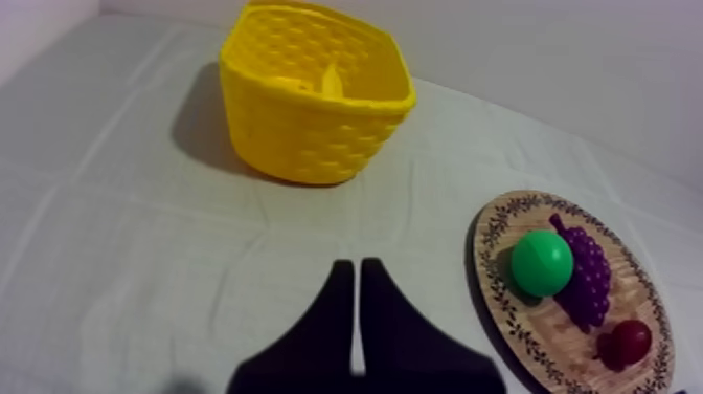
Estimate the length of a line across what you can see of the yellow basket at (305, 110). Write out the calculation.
Actual size ~ 17.6 cm
Edges: (219, 61), (394, 128)
Size in the image = sqrt((394 - 219)**2 + (128 - 61)**2) = 187 px
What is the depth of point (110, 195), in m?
0.34
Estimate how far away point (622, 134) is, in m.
0.80
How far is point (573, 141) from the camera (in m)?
0.77
